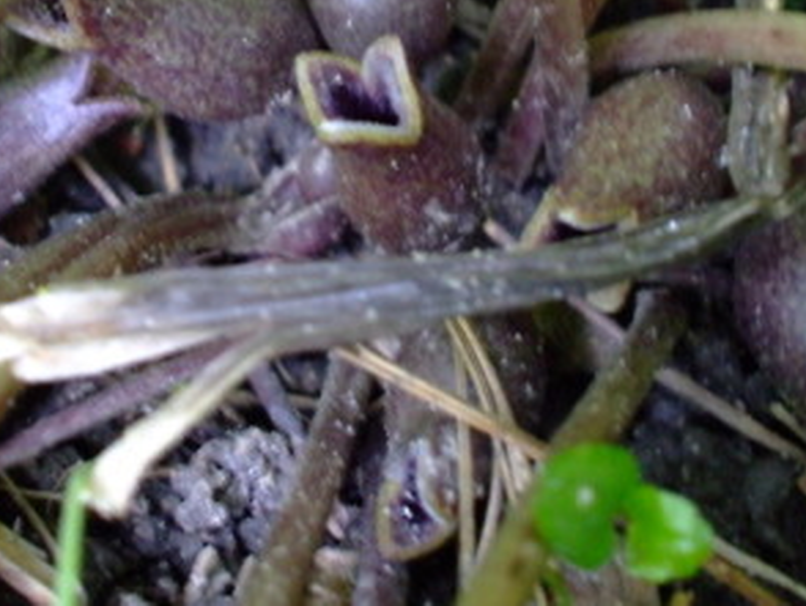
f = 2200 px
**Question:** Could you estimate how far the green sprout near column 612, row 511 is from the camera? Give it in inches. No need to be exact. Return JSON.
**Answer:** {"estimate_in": 6}

